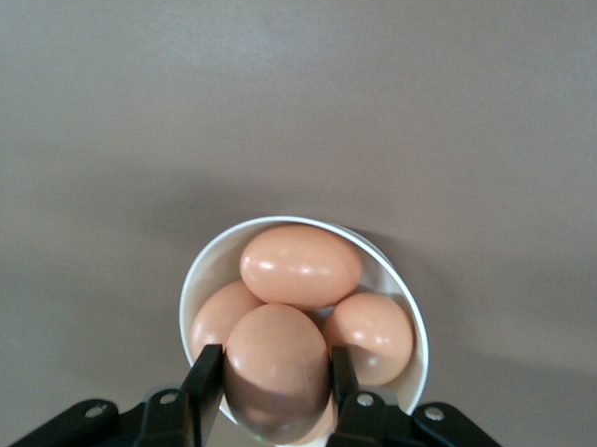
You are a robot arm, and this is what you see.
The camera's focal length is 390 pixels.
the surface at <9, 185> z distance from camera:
27.8 centimeters
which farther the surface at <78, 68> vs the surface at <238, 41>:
the surface at <78, 68>
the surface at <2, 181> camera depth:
27.9 centimeters
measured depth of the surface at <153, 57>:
22.0 centimeters
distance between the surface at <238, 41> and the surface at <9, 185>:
20.3 centimeters
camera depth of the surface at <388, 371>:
16.9 centimeters
